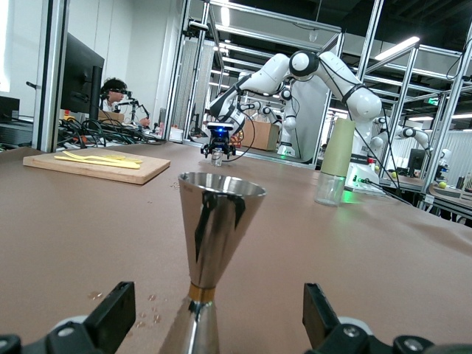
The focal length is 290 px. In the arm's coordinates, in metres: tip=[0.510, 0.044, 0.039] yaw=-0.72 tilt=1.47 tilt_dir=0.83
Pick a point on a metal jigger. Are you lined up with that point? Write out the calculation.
Metal jigger: pixel (220, 204)
Where the gripper would land, going straight down: (220, 288)
Gap right in the image ≈ -0.008 m
Gap up in the image ≈ -0.019 m, after correcting for the viewing angle (in raw pixels, the point is above the landing spot)
Image right, in the arm's axes = (cos(yaw), sin(yaw)) = (cos(-0.72), sin(-0.72)) = (0.752, -0.659)
Image up, in the arm's axes = (-sin(yaw), cos(yaw)) = (0.659, 0.752)
Move = gap right × image right + gap up × image up = -0.008 × (0.752, -0.659) + (-0.019) × (0.659, 0.752) = (-0.019, -0.009) m
Target = tip + move = (0.510, 0.044) + (-0.019, -0.009) = (0.491, 0.035) m
Length of the move = √((-0.019)² + (-0.009)²) = 0.021 m
Lined up (within 0.02 m)? 0.021 ≥ 0.02, so no
